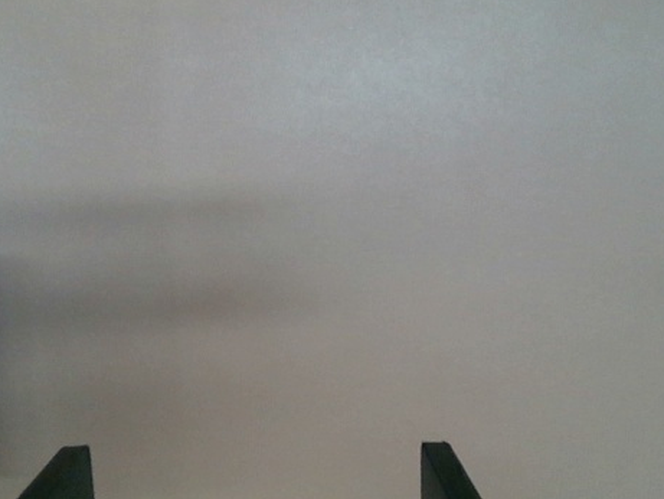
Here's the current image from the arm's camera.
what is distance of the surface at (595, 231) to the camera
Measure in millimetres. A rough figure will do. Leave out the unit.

622

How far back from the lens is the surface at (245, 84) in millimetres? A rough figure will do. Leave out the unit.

559

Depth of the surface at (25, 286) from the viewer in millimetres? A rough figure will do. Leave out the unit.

584

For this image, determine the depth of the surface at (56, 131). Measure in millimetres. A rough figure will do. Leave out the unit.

553

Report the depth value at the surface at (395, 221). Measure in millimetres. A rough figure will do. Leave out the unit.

602

